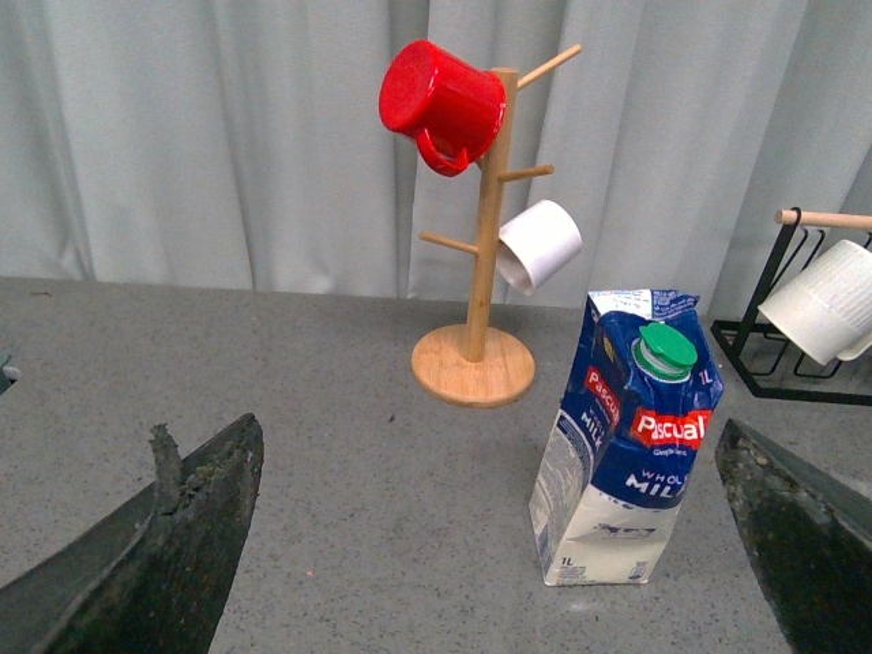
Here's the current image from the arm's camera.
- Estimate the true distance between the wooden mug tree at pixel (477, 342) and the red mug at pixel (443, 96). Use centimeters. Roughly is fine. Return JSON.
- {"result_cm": 26}
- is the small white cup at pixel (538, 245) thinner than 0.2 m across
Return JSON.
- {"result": true}
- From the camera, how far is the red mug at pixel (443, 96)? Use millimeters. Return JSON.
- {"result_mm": 373}
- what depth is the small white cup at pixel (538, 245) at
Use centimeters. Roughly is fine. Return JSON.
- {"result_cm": 50}
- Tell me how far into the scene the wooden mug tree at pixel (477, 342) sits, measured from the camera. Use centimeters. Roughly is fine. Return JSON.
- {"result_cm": 56}
